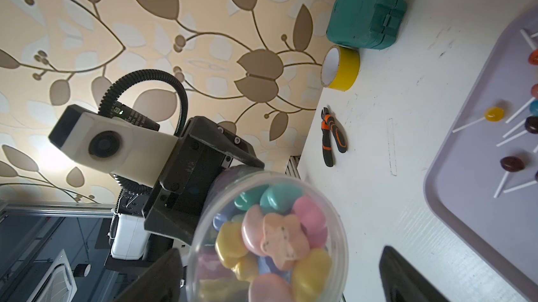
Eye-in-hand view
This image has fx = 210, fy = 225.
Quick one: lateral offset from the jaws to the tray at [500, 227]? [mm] Right: 216 millimeters
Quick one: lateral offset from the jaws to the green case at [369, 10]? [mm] Right: 153 millimeters
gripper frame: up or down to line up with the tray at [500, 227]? Down
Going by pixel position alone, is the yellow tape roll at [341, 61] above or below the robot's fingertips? Above
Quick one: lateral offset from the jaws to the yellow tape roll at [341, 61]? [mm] Right: 134 millimeters
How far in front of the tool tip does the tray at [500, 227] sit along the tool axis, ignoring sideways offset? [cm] 8.9 centimeters
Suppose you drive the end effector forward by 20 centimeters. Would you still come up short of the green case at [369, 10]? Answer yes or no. Yes
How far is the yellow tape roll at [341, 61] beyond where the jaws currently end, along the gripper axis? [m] 0.407 meters
